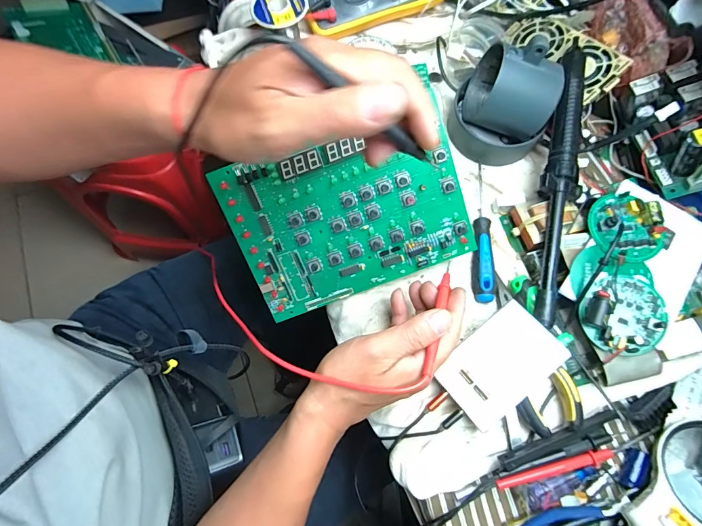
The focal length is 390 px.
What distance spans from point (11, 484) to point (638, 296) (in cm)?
48.6

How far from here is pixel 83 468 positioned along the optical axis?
0.875 ft

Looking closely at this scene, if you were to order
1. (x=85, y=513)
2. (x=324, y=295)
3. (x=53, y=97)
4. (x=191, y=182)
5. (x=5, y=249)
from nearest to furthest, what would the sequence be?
1. (x=53, y=97)
2. (x=85, y=513)
3. (x=324, y=295)
4. (x=191, y=182)
5. (x=5, y=249)

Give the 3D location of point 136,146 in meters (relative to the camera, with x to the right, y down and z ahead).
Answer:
(-0.137, -0.074, 0.248)

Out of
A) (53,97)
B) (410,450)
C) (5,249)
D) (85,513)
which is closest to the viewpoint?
(53,97)

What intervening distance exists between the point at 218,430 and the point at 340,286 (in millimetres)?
181

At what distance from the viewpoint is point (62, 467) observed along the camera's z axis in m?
0.26

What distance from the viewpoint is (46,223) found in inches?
44.37

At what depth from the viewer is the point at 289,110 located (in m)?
0.19

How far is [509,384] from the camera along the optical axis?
1.122 ft

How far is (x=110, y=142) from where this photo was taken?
24.5cm

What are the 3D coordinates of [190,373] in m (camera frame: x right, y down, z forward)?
(-0.175, 0.120, 0.423)

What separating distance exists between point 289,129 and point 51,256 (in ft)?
4.17

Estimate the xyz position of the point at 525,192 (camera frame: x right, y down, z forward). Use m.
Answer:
(0.203, -0.082, 0.452)

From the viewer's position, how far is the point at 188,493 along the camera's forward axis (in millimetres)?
343

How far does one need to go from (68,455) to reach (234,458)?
0.470 feet

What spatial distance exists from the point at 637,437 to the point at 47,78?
55.2cm

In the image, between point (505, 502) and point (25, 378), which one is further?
point (505, 502)

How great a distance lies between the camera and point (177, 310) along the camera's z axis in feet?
1.76

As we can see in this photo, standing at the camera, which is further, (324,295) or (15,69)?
(324,295)

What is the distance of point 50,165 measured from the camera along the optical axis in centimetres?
26.9

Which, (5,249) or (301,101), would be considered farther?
(5,249)

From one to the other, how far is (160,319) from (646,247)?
1.821ft
